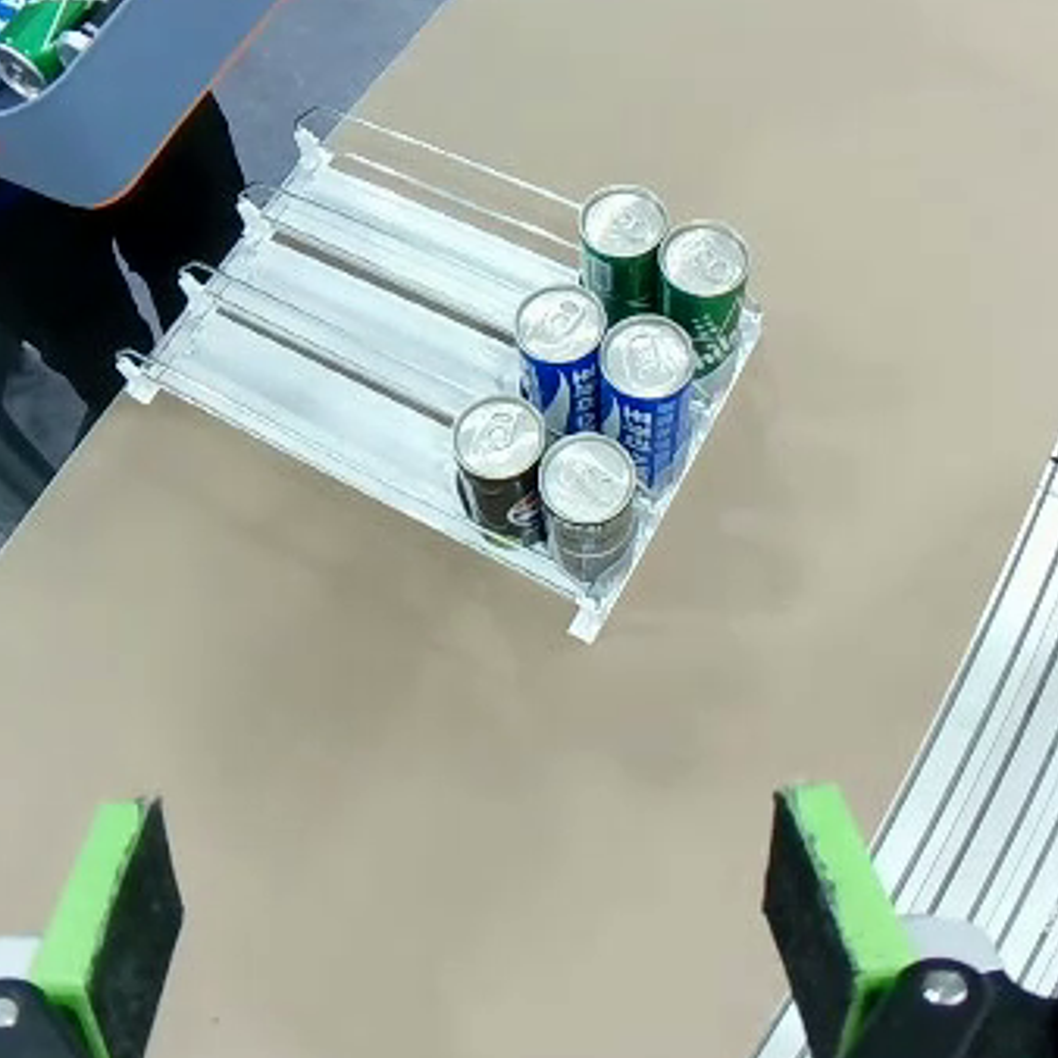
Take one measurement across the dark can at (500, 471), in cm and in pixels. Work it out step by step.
Actual size ~ 4.2 cm
Edge pixels: (458, 471), (536, 471)
Apparent size = 536 - 458 = 78 px
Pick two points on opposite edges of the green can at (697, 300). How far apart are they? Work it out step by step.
Actual size ~ 4.6 cm
Edge pixels: (662, 300), (743, 300)
Apparent size = 743 - 662 = 81 px
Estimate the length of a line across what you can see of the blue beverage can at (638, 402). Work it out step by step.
Actual size ~ 4.6 cm
Edge pixels: (605, 402), (690, 402)
Apparent size = 690 - 605 = 85 px
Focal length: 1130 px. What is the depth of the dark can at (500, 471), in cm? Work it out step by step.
Distance = focal length * actual size / apparent size = 1130 * 4.2 / 78 = 60.8 cm
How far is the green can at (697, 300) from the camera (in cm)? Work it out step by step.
Distance = focal length * actual size / apparent size = 1130 * 4.6 / 81 = 64.2 cm
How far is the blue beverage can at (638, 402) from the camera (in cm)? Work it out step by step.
Distance = focal length * actual size / apparent size = 1130 * 4.6 / 85 = 61.2 cm
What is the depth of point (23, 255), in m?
0.964
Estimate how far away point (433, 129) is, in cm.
85.9
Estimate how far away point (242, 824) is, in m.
0.661
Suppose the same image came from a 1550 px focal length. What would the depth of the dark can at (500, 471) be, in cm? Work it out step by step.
Distance = focal length * actual size / apparent size = 1550 * 4.2 / 78 = 83.5 cm
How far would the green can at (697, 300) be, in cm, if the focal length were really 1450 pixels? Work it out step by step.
Distance = focal length * actual size / apparent size = 1450 * 4.6 / 81 = 82.3 cm
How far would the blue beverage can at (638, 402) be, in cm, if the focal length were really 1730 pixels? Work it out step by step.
Distance = focal length * actual size / apparent size = 1730 * 4.6 / 85 = 93.6 cm
